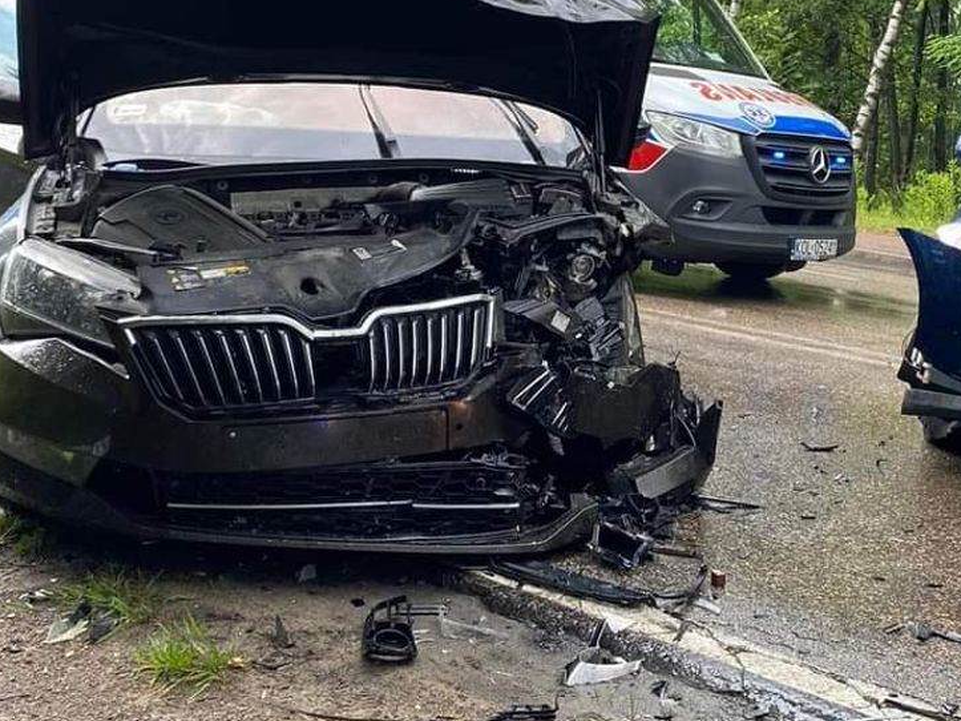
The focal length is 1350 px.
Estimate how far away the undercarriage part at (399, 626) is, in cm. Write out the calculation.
Opposite edges: (364, 617), (437, 617)
Real size ≈ 17.8 cm
Size in the image = 437 − 364 = 73 px
Depth = focal length × real size / size in the image = 1350 × 17.8 / 73 = 329.2 cm
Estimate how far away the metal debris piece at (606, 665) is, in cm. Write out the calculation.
Opposite edges: (562, 677), (641, 664)
Real size ≈ 19.5 cm
Size in the image = √((641 − 562)² + (677 − 664)²) = 80 px
Depth = focal length × real size / size in the image = 1350 × 19.5 / 80 = 329.1 cm
